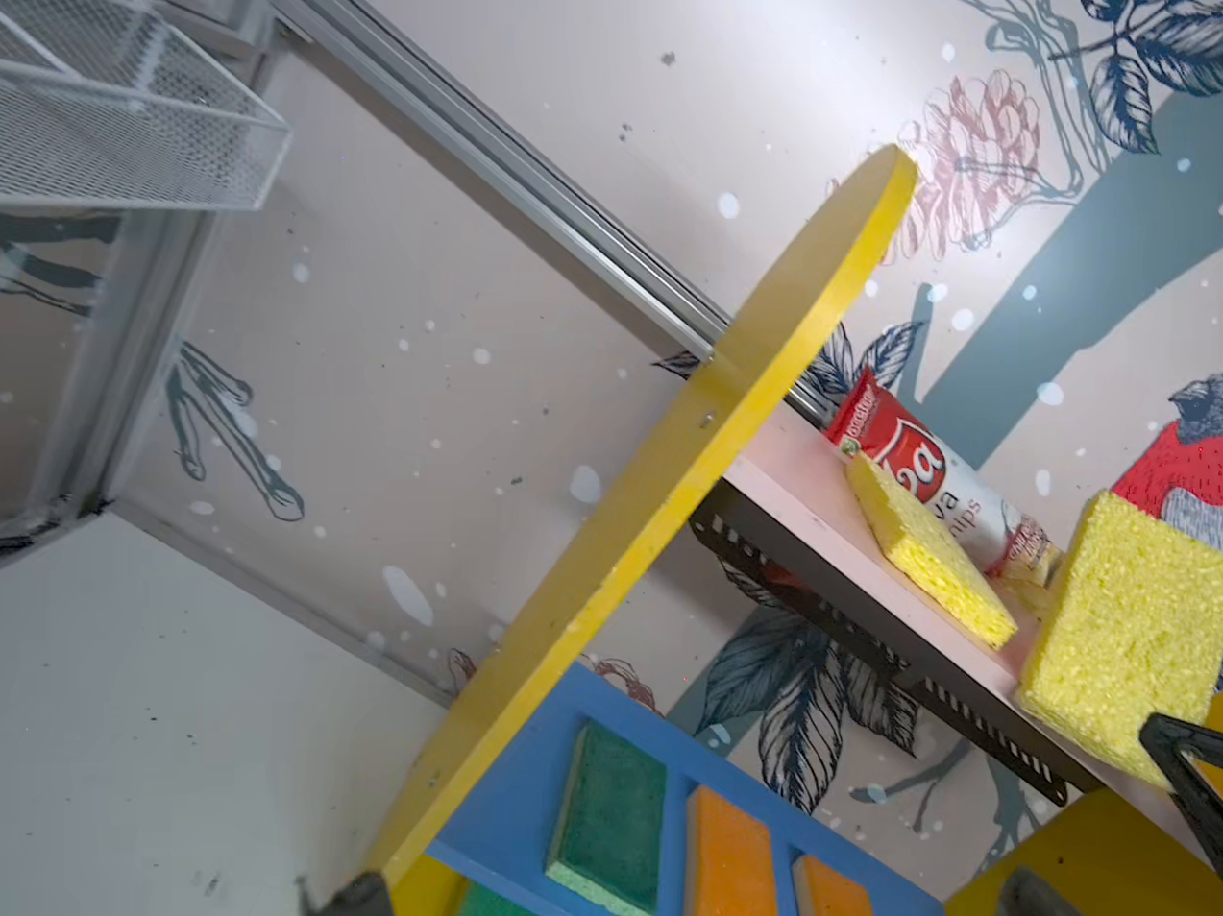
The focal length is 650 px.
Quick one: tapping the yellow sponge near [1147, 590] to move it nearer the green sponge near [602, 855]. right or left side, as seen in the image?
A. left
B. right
B
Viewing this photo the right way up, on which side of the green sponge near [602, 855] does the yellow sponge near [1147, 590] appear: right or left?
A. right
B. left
A
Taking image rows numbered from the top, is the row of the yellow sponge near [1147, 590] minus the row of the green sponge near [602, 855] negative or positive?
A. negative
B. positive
A
